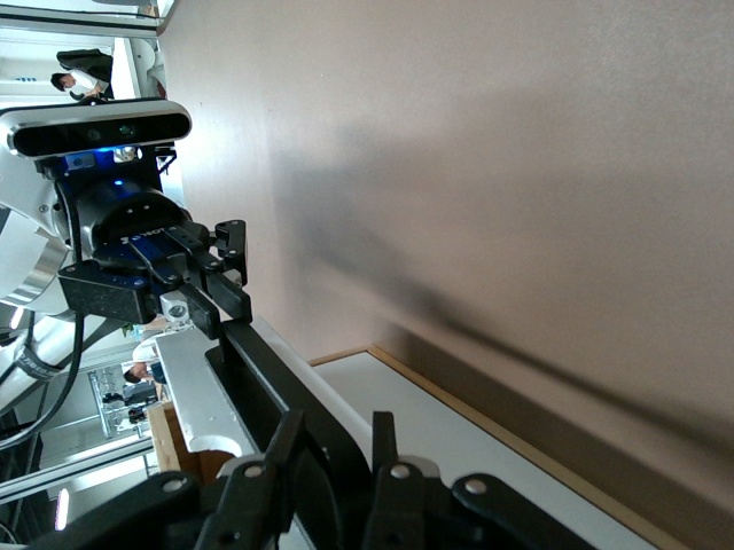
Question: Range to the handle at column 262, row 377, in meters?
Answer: 0.198 m

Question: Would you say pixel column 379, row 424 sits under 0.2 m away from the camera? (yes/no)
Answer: yes

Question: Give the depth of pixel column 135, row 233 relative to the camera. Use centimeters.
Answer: 31.3 cm

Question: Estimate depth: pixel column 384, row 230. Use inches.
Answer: 14.6 in

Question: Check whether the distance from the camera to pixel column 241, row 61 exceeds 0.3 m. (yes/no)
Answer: yes

